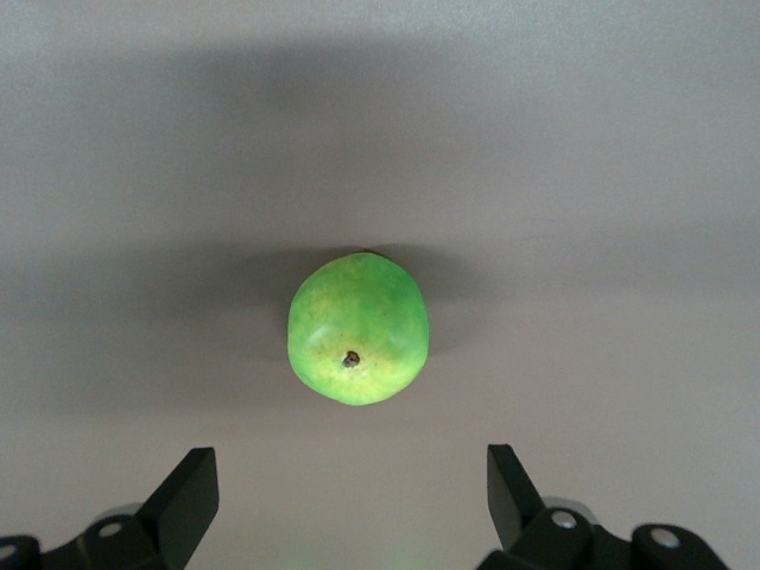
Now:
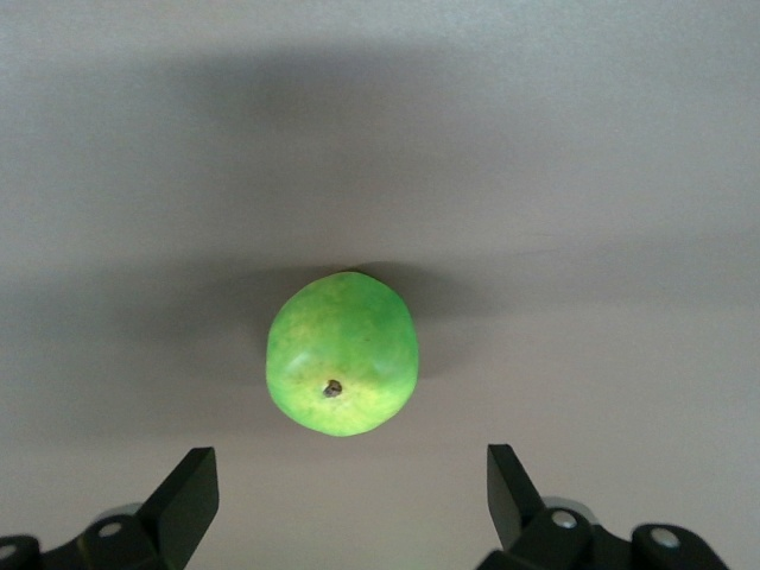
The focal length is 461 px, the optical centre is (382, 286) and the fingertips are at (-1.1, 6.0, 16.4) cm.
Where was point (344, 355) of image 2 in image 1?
[362, 328]
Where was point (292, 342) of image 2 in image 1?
[314, 315]
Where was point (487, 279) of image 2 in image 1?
[493, 262]
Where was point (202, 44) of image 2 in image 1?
[233, 35]
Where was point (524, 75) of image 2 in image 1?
[533, 69]
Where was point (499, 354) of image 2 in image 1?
[503, 333]
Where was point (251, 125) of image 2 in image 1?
[275, 112]
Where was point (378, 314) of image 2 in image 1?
[393, 291]
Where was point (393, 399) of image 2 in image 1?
[407, 370]
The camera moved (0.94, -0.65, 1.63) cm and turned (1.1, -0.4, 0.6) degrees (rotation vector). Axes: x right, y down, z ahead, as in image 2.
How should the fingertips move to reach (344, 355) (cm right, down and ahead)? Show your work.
Match in image 1: (362, 328)
Lens distortion: small
With the camera's turn undone = (362, 328) rotated by (-1.1, 0.4, -0.6) degrees = (366, 337)
Shift in x = 366 − 344 = 22 px
Pixels from centre = 366 − 382 = -16 px
Depth = (focal length × move right − pixels from centre × move ahead) ÷ shift = (461 × 0.94 − (-16) × 1.63) ÷ 22 = (433.34 − (-26.08)) ÷ 22 = 459.42 ÷ 22 = 20.9 cm
Right of the camera = (x − centre x) × depth ÷ focal length = (344 − 382) × 20.9 ÷ 461 = -1.7 cm
Down from the camera = (y − centre y) × depth ÷ focal length = (355 − 286) × 20.9 ÷ 461 = 3.1 cm
Offset = (right, down, depth) − fingertips = (-1.7, 3.1, 20.9) − (-1.1, 6.0, 16.4) = (-0.6, -2.9, 4.5) cm
Between the fingers? no
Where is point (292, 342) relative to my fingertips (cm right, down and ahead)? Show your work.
Match in image 1: (314, 315)
Lens distortion: small
With the camera's turn undone = (314, 315) rotated by (-1.1, 0.4, -0.6) degrees = (318, 325)
Shift in x = 318 − 292 = 26 px
Pixels from centre = 318 − 382 = -64 px
Depth = (focal length × move right − pixels from centre × move ahead) ÷ shift = (461 × 0.94 − (-64) × 1.63) ÷ 26 = (433.34 − (-104.32)) ÷ 26 = 537.66 ÷ 26 = 20.7 cm
Right of the camera = (x − centre x) × depth ÷ focal length = (292 − 382) × 20.7 ÷ 461 = -4.0 cm
Down from the camera = (y − centre y) × depth ÷ focal length = (342 − 286) × 20.7 ÷ 461 = 2.5 cm
Offset = (right, down, depth) − fingertips = (-4.0, 2.5, 20.7) − (-1.1, 6.0, 16.4) = (-2.9, -3.5, 4.3) cm
Between the fingers? no
